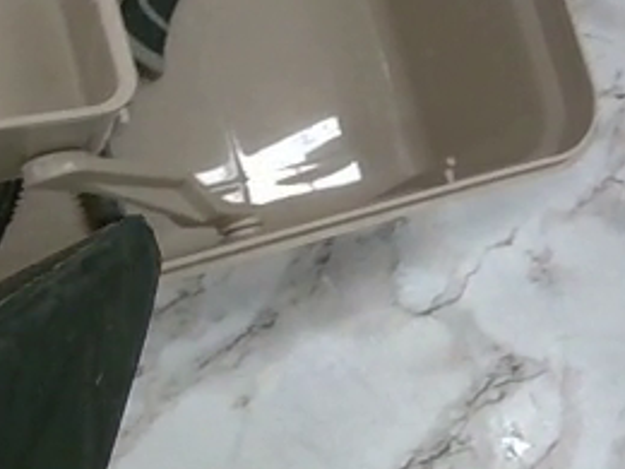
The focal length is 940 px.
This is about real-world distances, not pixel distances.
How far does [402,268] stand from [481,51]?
3.66 inches

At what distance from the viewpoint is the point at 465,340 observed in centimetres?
35.9

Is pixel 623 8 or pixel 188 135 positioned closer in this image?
pixel 188 135

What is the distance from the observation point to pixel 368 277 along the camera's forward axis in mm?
354

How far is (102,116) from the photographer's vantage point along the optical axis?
0.571 ft

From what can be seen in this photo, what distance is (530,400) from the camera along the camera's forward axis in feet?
1.184

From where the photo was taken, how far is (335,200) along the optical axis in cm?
35.1

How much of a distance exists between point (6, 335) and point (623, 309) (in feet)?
1.020

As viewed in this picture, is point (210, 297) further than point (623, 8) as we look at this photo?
No

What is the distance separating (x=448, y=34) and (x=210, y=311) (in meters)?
0.126

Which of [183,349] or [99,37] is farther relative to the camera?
[183,349]

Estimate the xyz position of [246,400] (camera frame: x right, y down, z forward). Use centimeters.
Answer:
(-2.1, 5.6, 33.7)

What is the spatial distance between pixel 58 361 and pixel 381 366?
235 millimetres

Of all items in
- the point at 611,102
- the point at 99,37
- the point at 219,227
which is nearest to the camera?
the point at 99,37

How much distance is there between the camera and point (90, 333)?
133 millimetres

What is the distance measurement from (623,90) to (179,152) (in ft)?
0.629

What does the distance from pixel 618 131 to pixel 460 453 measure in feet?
0.495

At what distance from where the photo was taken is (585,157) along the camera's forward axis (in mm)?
384

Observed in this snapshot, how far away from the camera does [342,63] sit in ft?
1.179

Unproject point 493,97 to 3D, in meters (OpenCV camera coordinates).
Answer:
(0.059, -0.045, 0.302)

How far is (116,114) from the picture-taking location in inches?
6.95

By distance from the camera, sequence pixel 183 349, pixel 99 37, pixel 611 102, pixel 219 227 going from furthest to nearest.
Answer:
1. pixel 611 102
2. pixel 183 349
3. pixel 219 227
4. pixel 99 37

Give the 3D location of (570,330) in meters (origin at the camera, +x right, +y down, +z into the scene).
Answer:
(0.103, 0.039, 0.370)
